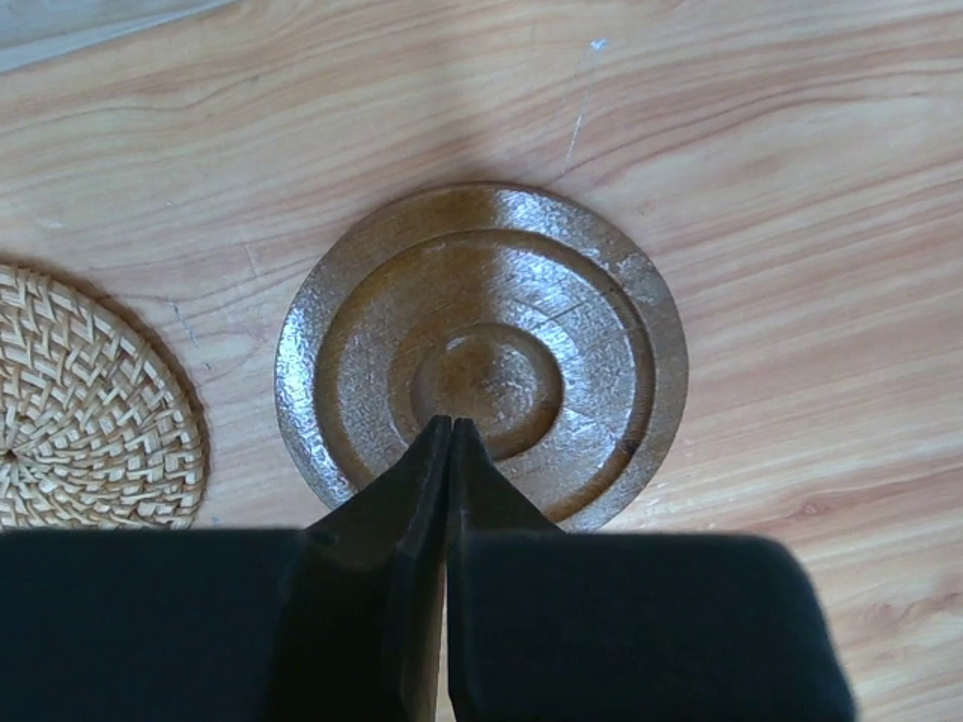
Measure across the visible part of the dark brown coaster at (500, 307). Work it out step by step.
True size ≈ 10.5 cm
Edge pixels: (282, 332), (686, 371)
Apparent size = √((686 - 282)² + (371 - 332)²) = 406 px
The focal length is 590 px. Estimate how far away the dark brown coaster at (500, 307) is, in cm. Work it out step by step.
Depth = focal length · true size / apparent size = 590 · 10.5 / 406 = 15.3 cm
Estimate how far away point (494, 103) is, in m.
0.139
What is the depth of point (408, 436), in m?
0.162
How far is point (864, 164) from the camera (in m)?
0.149
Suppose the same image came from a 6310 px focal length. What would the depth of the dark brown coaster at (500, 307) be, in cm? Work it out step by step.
Depth = focal length · true size / apparent size = 6310 · 10.5 / 406 = 163.2 cm
